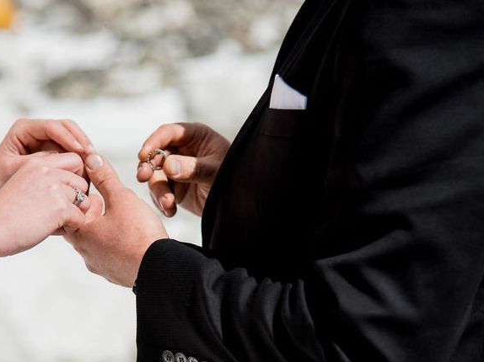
Input: I'd like the distance from the camera to the jacket pocket near [284, 123]. Measure in m.
Output: Approximately 1.34 m.
